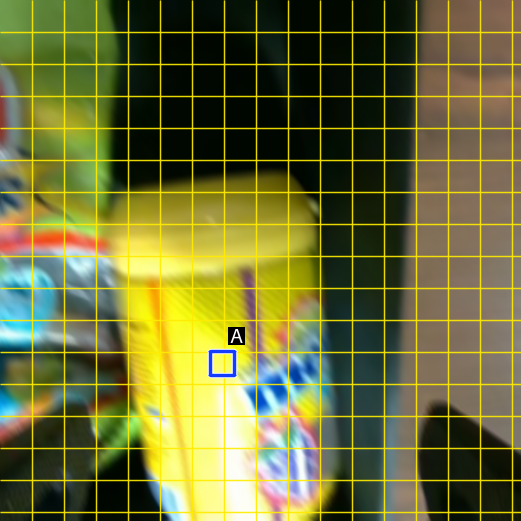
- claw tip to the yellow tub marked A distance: 2 centimetres
